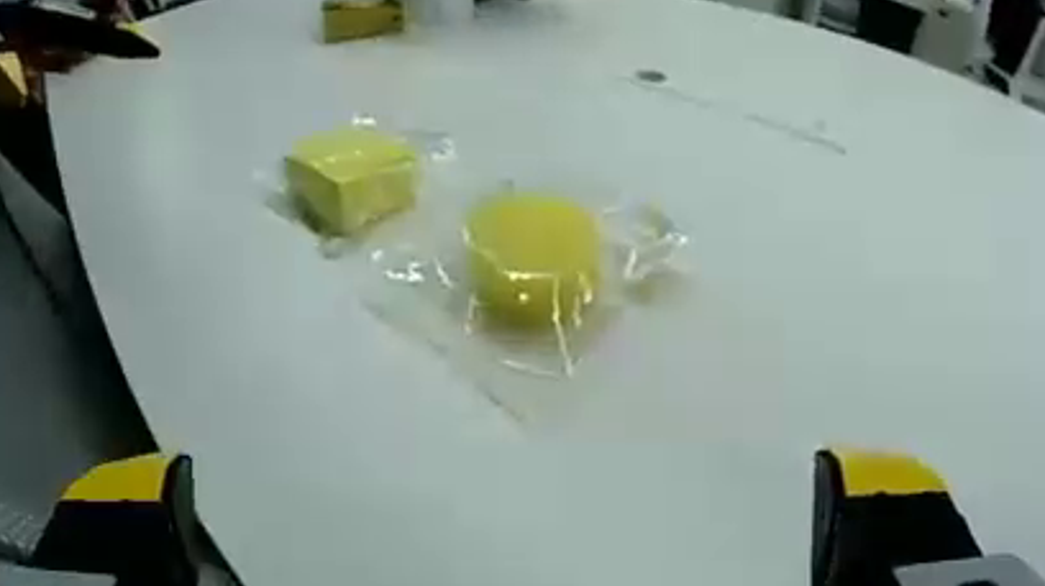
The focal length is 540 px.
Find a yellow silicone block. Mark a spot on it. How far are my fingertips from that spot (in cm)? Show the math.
Where the fingertips would meet: at (546, 445), depth ≈ 12.8 cm
Yellow silicone block: at (534, 244), depth ≈ 28.3 cm
Ahead = object depth − fingertip depth = 28.3 − 12.8 = 15.5 cm
Right of the fingertips ≈ 0.6 cm
Down from the fingertips ≈ -4.5 cm
Straight-line distance = √(ahead² + right² + down²) = √(15.5² + 0.6² + (-4.5)²) = 16.2 cm
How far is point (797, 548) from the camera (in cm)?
16.6
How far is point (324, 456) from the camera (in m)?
0.22
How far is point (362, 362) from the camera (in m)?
0.27
